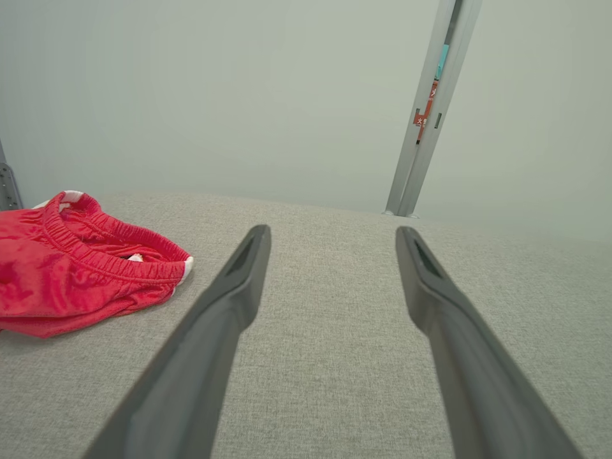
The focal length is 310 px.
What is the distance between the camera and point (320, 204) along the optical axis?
2.645ft

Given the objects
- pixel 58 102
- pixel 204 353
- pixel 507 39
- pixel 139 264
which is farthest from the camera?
pixel 58 102

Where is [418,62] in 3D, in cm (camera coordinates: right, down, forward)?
(24.0, -35.7, 63.5)

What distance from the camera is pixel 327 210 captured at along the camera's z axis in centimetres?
47.6

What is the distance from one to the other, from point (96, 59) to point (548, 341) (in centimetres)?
91.0

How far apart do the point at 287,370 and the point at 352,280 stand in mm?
120

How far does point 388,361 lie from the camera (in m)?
0.244

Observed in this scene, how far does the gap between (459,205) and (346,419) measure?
0.727 m

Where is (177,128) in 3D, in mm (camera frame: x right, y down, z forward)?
(-297, -236, 725)

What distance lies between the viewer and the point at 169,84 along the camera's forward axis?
679 millimetres

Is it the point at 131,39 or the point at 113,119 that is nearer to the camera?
the point at 131,39

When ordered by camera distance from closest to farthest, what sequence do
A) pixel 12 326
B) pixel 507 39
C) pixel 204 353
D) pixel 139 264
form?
pixel 204 353
pixel 12 326
pixel 139 264
pixel 507 39

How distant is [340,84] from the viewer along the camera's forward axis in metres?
0.664

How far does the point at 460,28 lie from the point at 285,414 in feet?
2.452

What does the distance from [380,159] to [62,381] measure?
0.690 m

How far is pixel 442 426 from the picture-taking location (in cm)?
20.7

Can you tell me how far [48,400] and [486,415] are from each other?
25.4 centimetres

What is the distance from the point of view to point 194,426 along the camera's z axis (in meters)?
0.059

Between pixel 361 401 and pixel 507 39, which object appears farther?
pixel 507 39

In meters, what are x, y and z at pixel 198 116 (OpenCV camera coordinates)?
(-0.244, -0.259, 0.710)

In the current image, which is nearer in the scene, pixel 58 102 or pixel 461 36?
pixel 461 36

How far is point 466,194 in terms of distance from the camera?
0.781 metres

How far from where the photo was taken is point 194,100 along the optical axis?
69.2 cm
